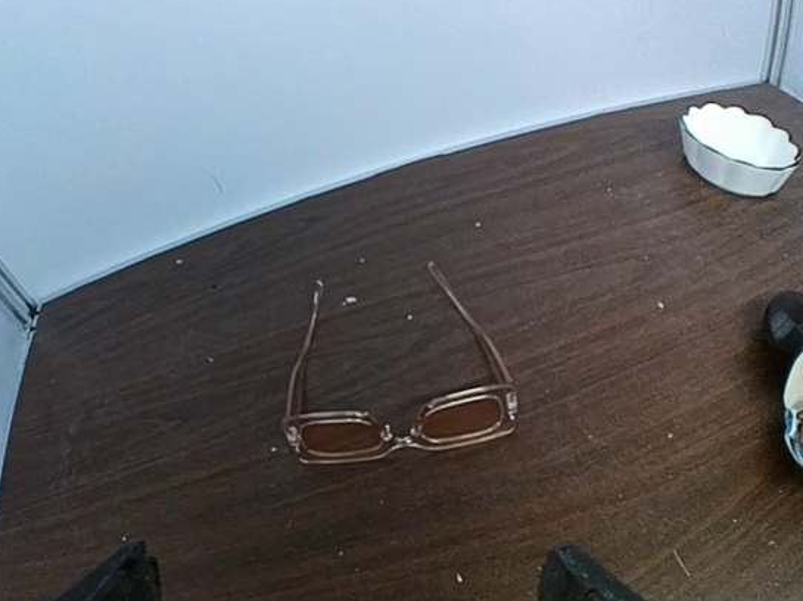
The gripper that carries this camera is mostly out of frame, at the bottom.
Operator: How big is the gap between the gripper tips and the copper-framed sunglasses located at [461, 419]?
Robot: My estimate: 21.1 cm.
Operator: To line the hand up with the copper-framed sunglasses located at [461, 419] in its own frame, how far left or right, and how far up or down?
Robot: Go 6.8 cm right and 8.7 cm down.
